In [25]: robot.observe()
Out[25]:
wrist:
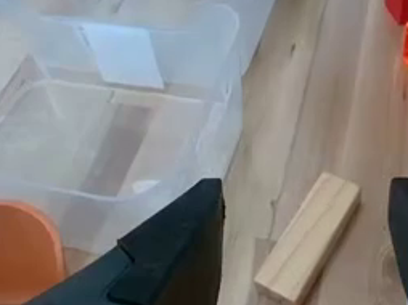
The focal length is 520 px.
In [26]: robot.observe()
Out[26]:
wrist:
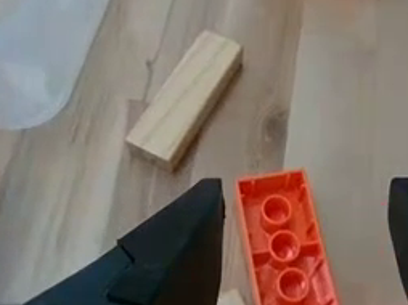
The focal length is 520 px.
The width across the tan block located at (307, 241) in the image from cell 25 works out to 27 mm.
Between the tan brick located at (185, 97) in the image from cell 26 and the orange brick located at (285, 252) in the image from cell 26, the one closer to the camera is the orange brick.
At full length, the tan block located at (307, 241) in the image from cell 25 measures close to 77 mm.
